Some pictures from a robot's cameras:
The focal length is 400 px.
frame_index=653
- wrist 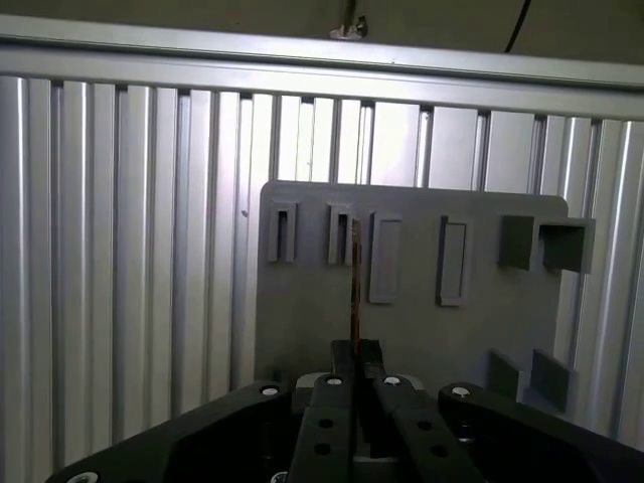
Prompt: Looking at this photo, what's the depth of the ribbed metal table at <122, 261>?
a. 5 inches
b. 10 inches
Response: b

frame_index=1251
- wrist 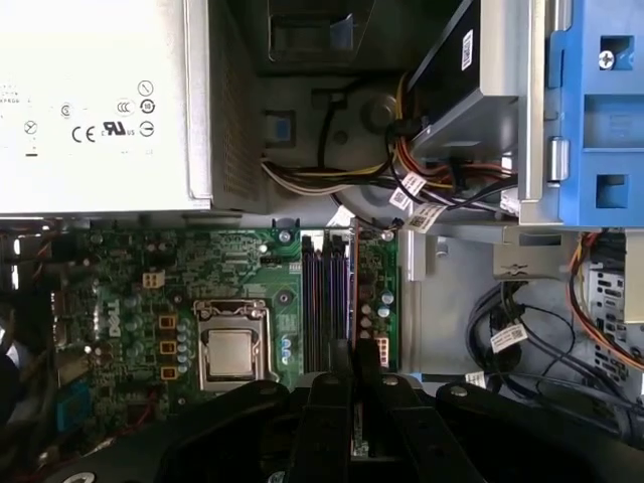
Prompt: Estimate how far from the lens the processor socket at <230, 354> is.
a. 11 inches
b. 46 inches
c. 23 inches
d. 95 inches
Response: a

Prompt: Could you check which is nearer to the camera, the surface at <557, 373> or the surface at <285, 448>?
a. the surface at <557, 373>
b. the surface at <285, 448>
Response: b

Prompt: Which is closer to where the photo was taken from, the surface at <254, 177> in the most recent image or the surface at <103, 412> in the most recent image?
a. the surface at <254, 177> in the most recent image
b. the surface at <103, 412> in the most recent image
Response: a

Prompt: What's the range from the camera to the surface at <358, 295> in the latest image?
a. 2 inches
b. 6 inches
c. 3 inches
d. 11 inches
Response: d

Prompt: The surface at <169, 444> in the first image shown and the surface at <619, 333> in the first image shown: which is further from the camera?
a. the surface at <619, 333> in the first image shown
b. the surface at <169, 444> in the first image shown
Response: a

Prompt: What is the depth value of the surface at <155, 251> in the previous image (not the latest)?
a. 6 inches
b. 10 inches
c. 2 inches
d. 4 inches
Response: b

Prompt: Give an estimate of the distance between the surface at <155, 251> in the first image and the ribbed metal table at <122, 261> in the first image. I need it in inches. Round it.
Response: 1 inch

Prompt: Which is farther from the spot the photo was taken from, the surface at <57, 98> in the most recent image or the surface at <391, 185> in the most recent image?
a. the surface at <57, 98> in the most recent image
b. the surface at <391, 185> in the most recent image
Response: b

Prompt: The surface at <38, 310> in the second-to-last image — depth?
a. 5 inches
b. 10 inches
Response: b

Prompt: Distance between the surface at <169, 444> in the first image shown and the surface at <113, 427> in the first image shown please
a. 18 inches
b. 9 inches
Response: b

